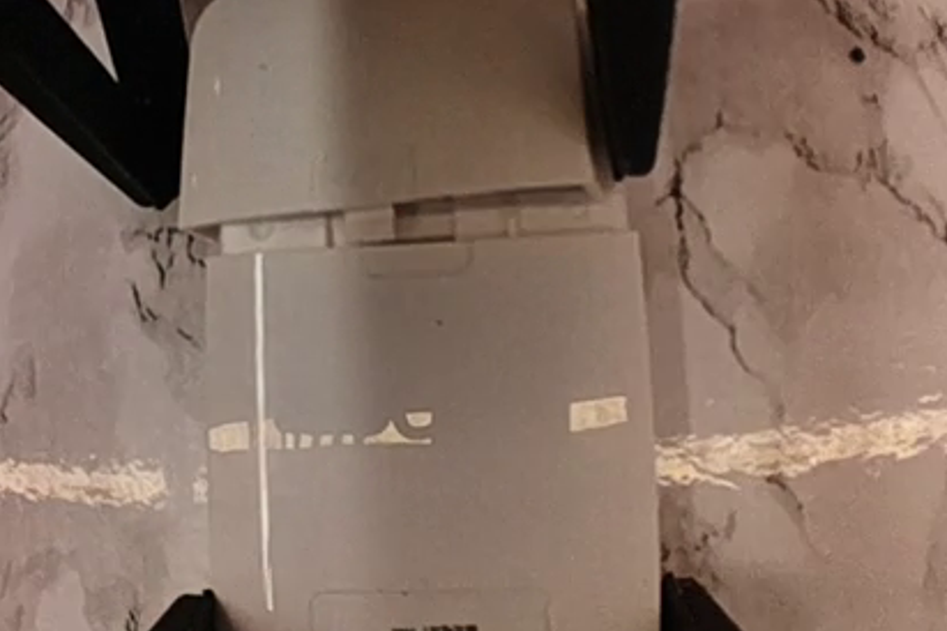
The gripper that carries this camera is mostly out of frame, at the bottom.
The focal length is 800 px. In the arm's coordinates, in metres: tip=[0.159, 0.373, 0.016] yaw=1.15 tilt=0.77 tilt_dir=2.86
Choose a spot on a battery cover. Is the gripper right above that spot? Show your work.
Battery cover: pixel (381, 77)
Going straight down, the gripper lands at: (437, 629)
Offset right in the picture ≈ -0.003 m
Offset up in the picture ≈ 0.069 m
Picture right, in the arm's axes = (cos(yaw), sin(yaw)) = (cos(1.15), sin(1.15)) = (0.408, 0.913)
Picture up, in the arm's axes = (-sin(yaw), cos(yaw)) = (-0.913, 0.408)
Move = offset right * picture right + offset up * picture up = -0.003 * (0.408, 0.913) + 0.069 * (-0.913, 0.408) = (-0.064, 0.025) m
New position = tip + move = (0.159, 0.373) + (-0.064, 0.025) = (0.095, 0.398) m
Distance to move = sqrt((-0.064)^2 + 0.025^2) = 0.069 m
Lined up (within 0.02 m)? 0.069 >= 0.02, so no
